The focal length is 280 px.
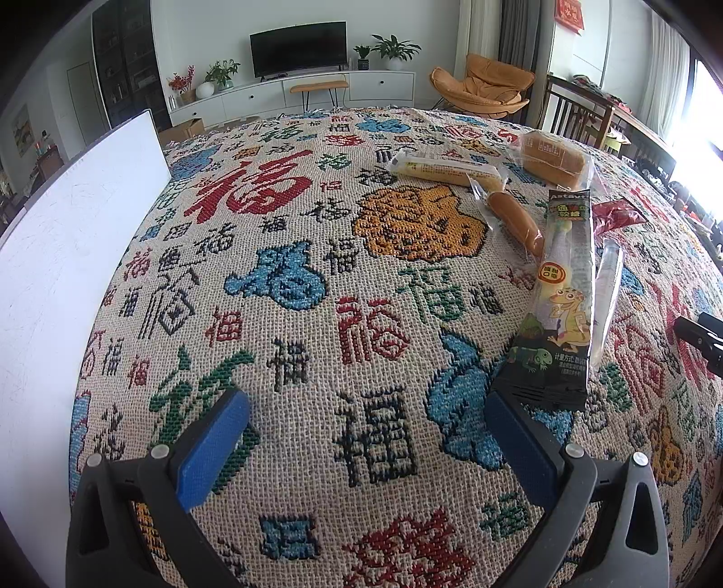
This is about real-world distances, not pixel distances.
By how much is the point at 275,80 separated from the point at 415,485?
9.180 feet

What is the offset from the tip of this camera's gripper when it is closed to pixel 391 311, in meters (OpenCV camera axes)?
(0.013, -0.035, 0.008)

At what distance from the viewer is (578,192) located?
17.8cm

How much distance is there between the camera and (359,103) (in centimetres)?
201.3

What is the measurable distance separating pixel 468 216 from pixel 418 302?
0.094 metres

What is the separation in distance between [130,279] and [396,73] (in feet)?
8.940

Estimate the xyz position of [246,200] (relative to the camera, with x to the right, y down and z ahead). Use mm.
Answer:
(-101, -93, 206)

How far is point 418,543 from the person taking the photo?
7.6cm

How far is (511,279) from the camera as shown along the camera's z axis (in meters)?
0.152

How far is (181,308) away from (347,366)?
10.7 cm

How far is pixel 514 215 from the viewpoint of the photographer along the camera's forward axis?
0.164 meters

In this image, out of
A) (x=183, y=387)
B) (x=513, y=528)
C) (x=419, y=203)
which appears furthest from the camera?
(x=419, y=203)

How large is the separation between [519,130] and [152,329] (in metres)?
0.589

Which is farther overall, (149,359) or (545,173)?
(545,173)

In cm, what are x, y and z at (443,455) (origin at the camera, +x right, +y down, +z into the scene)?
(3.1, 5.7, 9.7)

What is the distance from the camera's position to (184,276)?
0.511 feet

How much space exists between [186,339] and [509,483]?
0.562 ft

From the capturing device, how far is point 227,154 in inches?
11.20

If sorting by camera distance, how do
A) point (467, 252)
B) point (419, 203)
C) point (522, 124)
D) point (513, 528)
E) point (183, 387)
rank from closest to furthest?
point (513, 528), point (183, 387), point (467, 252), point (419, 203), point (522, 124)

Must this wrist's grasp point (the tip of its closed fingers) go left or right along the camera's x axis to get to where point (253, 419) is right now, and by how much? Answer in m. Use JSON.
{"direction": "left", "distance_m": 0.048}

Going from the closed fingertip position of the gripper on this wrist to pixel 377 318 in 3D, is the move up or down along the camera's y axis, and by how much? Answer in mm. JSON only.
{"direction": "up", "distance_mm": 31}

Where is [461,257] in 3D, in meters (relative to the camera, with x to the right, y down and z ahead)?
(0.058, -0.033, 0.162)

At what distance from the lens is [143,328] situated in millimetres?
132

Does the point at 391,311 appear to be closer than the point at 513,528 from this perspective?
No

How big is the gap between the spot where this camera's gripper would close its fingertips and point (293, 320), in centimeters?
4.7

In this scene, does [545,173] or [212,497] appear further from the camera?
[545,173]

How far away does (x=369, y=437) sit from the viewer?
10.3 cm
